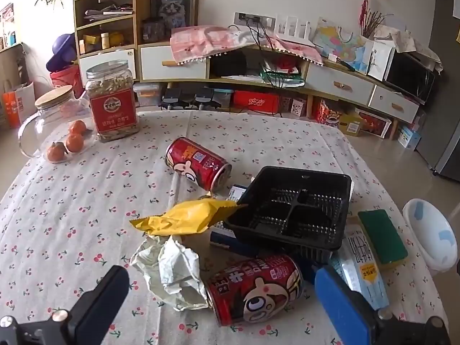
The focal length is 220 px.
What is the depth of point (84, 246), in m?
0.233
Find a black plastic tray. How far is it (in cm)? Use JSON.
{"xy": [297, 210], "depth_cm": 22.8}
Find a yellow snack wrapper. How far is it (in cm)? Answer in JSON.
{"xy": [193, 217], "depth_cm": 17.4}
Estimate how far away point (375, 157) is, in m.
1.054
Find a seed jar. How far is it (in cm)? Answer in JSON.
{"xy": [109, 86], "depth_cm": 31.9}
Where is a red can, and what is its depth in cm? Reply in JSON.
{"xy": [199, 164], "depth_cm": 28.6}
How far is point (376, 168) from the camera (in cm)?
97.4
